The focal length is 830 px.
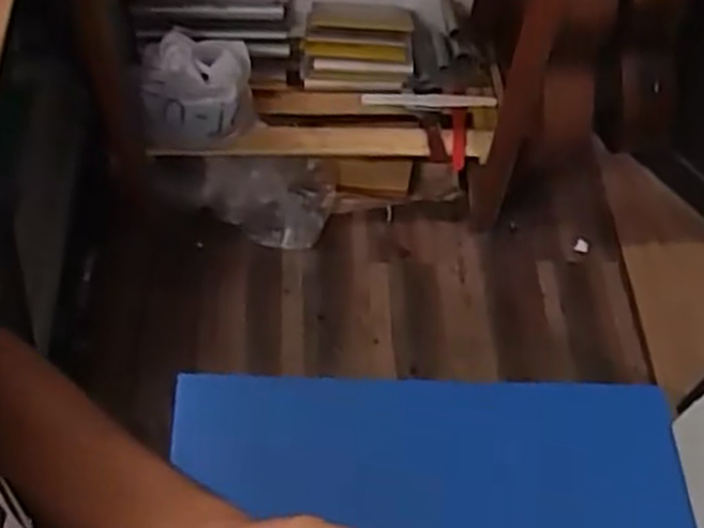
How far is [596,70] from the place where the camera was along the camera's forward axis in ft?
5.189

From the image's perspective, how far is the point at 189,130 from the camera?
158.1cm

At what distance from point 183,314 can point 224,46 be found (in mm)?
583

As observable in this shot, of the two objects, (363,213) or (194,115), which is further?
(363,213)

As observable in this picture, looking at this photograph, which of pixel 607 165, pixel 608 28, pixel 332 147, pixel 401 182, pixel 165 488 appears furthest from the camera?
pixel 607 165

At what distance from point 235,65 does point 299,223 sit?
0.435m

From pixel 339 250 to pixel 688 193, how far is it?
0.832m

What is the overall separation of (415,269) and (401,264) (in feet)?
0.137

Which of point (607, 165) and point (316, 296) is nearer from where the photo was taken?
point (316, 296)

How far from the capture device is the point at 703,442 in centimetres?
145.5

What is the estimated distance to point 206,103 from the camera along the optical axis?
154.4 cm

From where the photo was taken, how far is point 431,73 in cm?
175.0

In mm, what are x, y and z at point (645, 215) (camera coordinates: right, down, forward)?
(717, -118, 2051)

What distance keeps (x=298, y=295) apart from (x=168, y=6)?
2.193 feet

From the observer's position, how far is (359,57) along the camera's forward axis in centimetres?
170.0

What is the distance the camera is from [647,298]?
1955 millimetres

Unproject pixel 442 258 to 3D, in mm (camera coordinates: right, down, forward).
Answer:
(204, -12, 1890)

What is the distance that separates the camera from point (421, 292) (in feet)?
6.073

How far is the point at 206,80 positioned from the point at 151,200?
39.8 cm

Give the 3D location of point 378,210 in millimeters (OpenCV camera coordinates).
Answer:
(63, -127, 1969)

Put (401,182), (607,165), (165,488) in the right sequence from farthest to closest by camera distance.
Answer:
1. (607,165)
2. (401,182)
3. (165,488)

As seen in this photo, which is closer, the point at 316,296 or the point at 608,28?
the point at 608,28

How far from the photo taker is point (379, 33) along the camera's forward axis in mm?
1676
